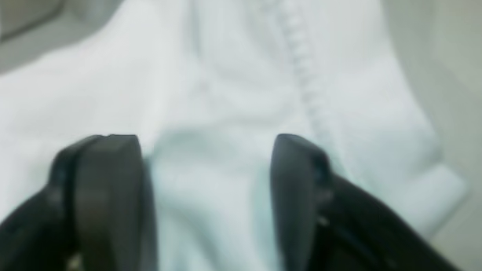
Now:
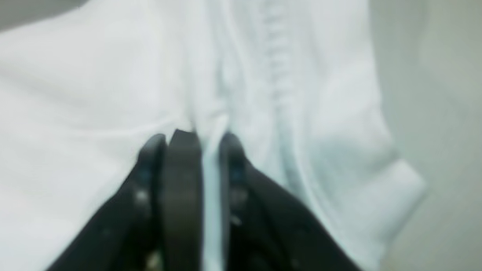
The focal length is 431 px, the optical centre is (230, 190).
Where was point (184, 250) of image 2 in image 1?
moved
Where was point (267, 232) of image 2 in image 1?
on the gripper
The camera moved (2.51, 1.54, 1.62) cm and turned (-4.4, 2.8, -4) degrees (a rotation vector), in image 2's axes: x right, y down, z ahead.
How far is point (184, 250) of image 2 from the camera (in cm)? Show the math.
In image 1: it moved, so can't triangulate
Depth ≈ 9.6 cm
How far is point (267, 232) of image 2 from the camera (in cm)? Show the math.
In image 1: it moves with the camera, so can't triangulate
Depth ≈ 8.4 cm
